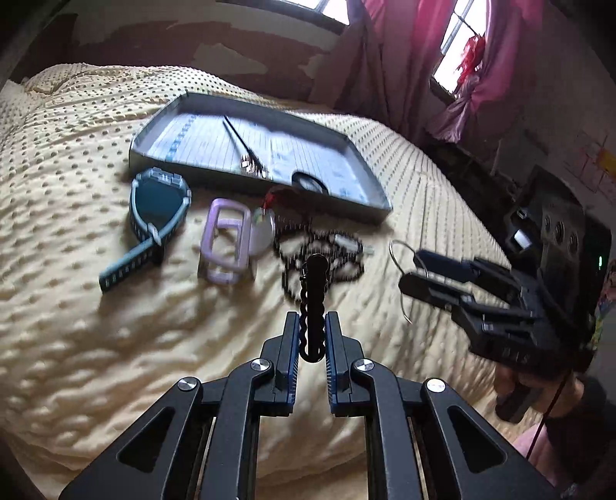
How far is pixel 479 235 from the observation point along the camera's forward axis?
0.427 meters

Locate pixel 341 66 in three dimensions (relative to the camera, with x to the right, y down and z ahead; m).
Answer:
(0.151, -0.911, 0.836)

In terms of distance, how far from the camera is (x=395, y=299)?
22.1 cm

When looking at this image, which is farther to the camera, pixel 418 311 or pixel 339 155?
pixel 339 155

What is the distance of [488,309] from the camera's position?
108 millimetres

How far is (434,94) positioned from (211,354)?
1595mm

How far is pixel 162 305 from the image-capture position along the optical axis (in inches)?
5.04

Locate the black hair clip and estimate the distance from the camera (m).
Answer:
(314, 304), 0.114 m

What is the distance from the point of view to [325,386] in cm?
14.3

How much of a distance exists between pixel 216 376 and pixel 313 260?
0.300 feet

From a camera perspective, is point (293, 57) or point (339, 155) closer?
point (339, 155)

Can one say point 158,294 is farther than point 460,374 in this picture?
No

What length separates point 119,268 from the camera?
0.109 metres

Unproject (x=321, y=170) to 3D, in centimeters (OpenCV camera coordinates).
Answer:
(1.9, -14.4, 36.2)

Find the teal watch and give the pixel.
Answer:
(154, 223)

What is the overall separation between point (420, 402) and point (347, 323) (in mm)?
124

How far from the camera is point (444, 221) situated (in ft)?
1.337

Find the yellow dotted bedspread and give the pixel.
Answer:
[96, 346]

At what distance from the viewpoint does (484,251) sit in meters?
0.389

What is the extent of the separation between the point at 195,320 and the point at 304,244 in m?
0.132
